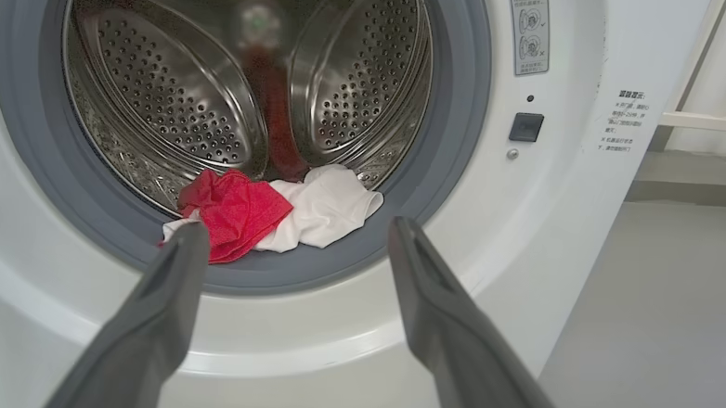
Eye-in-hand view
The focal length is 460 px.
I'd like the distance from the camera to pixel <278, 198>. It's roughly 41.2 cm from the lens.
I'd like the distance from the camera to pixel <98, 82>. It's roughly 60.6 cm from the lens.
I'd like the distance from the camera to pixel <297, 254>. It's roughly 39.8 cm from the lens.
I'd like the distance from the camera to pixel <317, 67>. It's roughly 64.2 cm from the lens.
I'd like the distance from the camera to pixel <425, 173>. It's roughly 35.5 cm from the lens.
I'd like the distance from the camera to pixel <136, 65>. It's roughly 61.0 cm from the lens.
